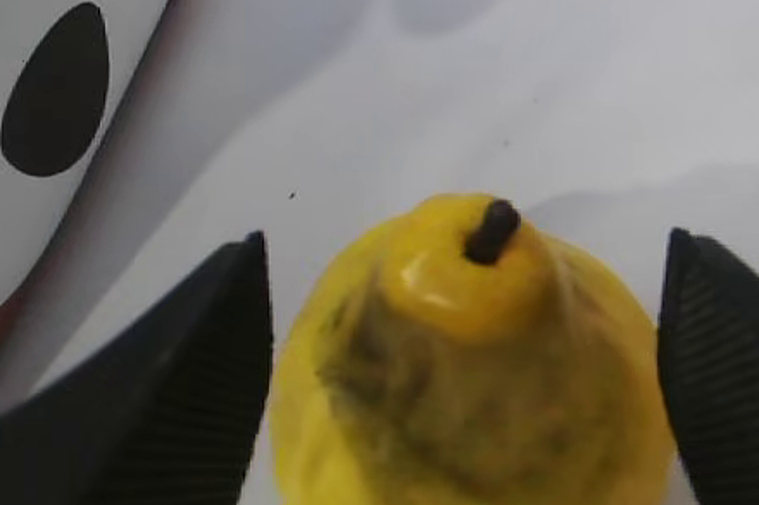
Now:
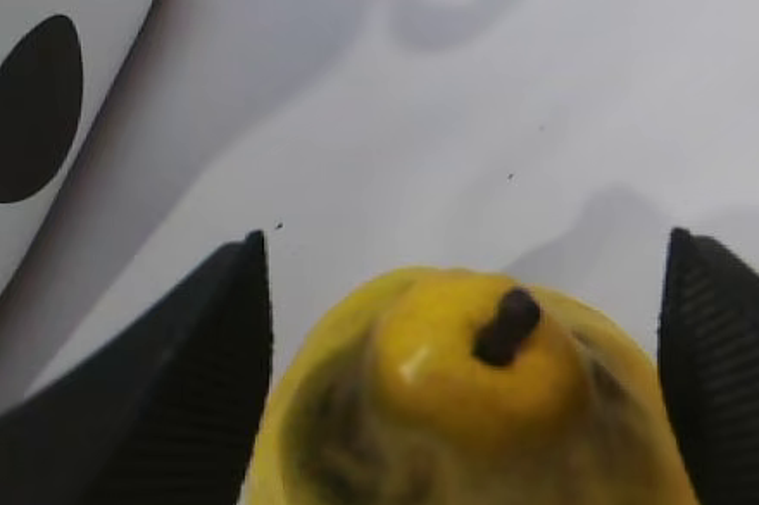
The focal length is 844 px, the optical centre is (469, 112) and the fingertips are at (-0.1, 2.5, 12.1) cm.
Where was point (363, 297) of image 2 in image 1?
[368, 239]
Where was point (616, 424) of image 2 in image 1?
[592, 326]
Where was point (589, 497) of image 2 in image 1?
[568, 389]
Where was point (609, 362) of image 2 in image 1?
[589, 284]
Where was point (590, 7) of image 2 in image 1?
out of view
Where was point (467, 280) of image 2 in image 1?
[459, 197]
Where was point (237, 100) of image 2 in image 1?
[250, 84]
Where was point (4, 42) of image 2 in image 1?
[40, 24]
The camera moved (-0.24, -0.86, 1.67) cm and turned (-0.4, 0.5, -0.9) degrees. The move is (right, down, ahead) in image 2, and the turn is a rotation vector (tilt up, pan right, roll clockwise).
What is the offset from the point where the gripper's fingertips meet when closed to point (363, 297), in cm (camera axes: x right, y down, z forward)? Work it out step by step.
In image 1: (368, 239)
Lens distortion: small
Corrected for the turn = (368, 239) rotated by (0.4, -0.5, 0.9) degrees = (359, 231)
Disparity in y = 231 - 297 = -66 px
Pixels from centre = 231 - 112 = 119 px
Depth = (focal length × move down - pixels from centre × move ahead) / disparity = (844 × (-0.86) - 119 × 1.67) / (-66) = (-725.84 - 198.73) / (-66) = -924.57 / (-66) = 14.0 cm
Right of the camera = (x - centre x) × depth / focal length = (363 - 469) × 14.0 / 844 = -1.8 cm
Down from the camera = (y - centre y) × depth / focal length = (297 - 112) × 14.0 / 844 = 3.1 cm
Offset = (right, down, depth) - fingertips = (-1.8, 3.1, 14.0) - (-0.1, 2.5, 12.1) = (-1.7, 0.6, 1.9) cm
Is that point where the fingertips would close? no
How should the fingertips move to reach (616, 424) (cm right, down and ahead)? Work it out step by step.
In image 1: (592, 326)
Lens distortion: small
Corrected for the turn = (592, 326) rotated by (0.4, -0.5, 0.9) degrees = (581, 321)
Disparity in y = 321 - 424 = -103 px
Pixels from centre = 321 - 112 = 209 px
Depth = (focal length × move down - pixels from centre × move ahead) / disparity = (844 × (-0.86) - 209 × 1.67) / (-103) = (-725.84 - 349.03) / (-103) = -1074.87 / (-103) = 10.4 cm
Right of the camera = (x - centre x) × depth / focal length = (616 - 469) × 10.4 / 844 = 1.8 cm
Down from the camera = (y - centre y) × depth / focal length = (424 - 112) × 10.4 / 844 = 3.8 cm
Offset = (right, down, depth) - fingertips = (1.8, 3.8, 10.4) - (-0.1, 2.5, 12.1) = (1.9, 1.3, -1.7) cm
Is that point where the fingertips would close? yes
